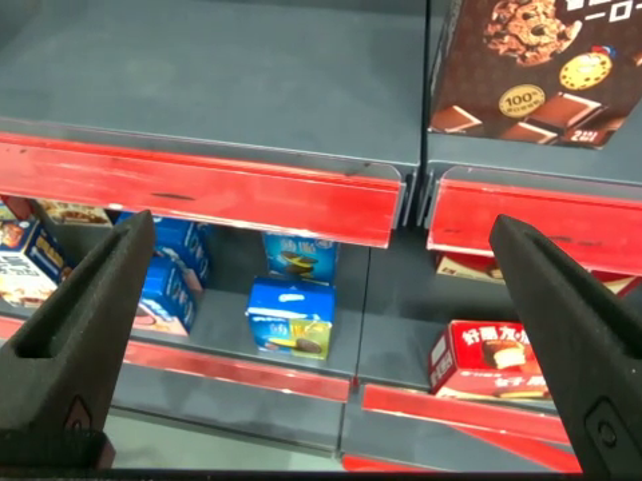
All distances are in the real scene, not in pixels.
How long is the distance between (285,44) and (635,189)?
229 millimetres

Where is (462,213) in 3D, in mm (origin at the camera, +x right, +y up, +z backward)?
(83, 16, -264)

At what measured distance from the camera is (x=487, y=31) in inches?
8.07

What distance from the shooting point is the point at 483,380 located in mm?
527

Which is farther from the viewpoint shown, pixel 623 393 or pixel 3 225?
pixel 3 225

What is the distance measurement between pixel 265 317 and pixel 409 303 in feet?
0.81

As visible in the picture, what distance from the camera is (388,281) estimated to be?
2.232 ft

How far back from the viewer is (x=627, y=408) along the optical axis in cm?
7.5

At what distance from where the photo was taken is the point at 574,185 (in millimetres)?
250

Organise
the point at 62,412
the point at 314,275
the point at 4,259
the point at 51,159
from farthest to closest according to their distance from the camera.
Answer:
the point at 314,275
the point at 4,259
the point at 51,159
the point at 62,412

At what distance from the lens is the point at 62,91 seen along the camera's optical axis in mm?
268

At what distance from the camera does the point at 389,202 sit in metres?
0.26

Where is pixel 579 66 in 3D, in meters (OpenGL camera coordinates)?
(0.122, 0.083, -0.214)

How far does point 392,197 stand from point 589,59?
0.11 m

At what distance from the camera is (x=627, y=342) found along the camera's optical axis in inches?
3.36

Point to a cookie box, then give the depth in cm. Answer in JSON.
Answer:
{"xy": [538, 67], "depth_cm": 21.8}

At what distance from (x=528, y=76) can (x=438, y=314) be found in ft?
1.57

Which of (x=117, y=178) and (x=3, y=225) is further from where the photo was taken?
(x=3, y=225)
